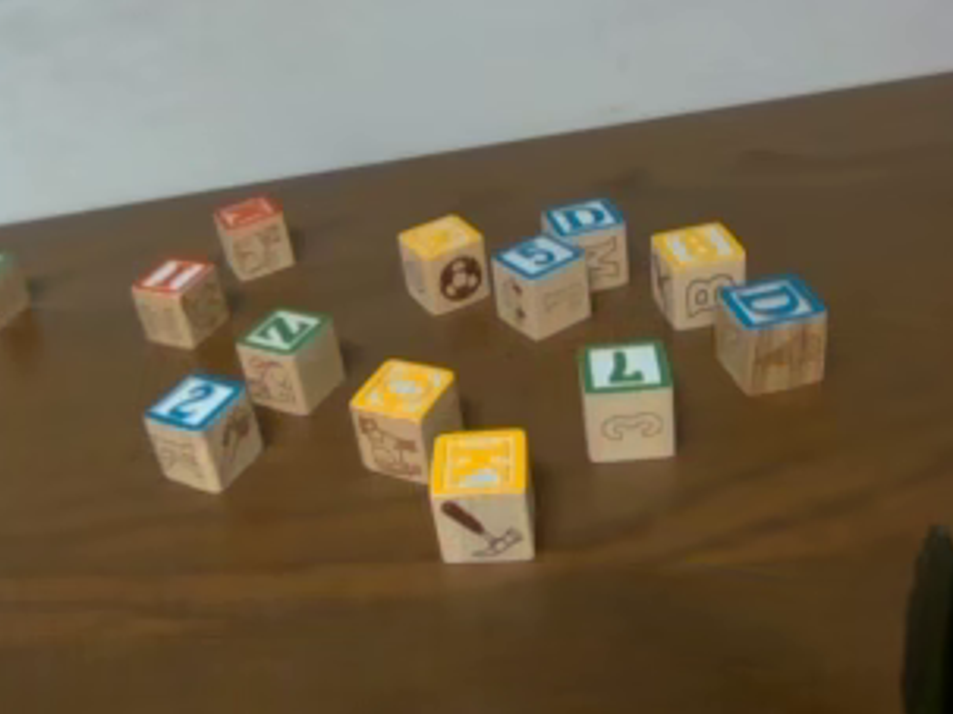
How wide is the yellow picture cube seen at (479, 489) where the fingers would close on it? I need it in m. Roughly 0.032 metres
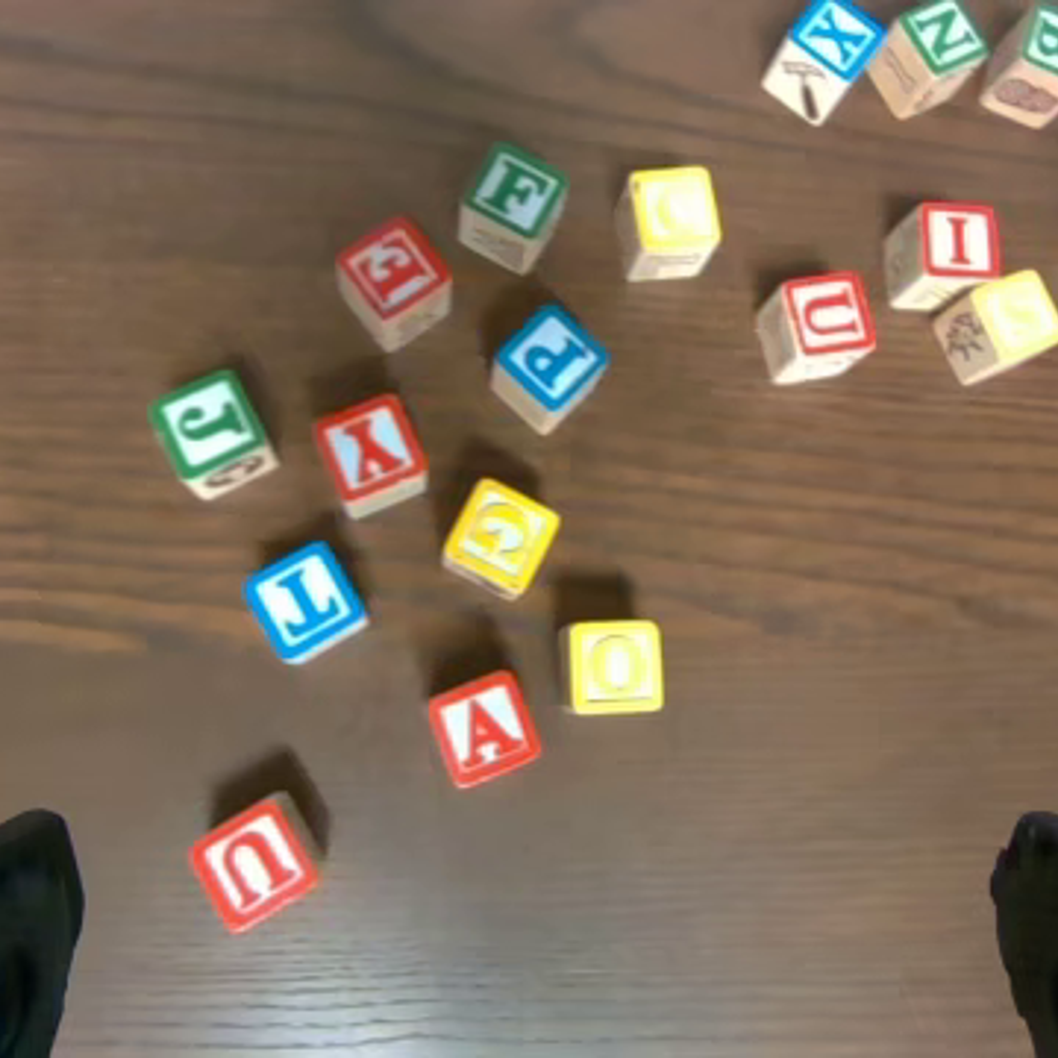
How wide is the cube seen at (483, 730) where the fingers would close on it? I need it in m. Roughly 0.031 metres
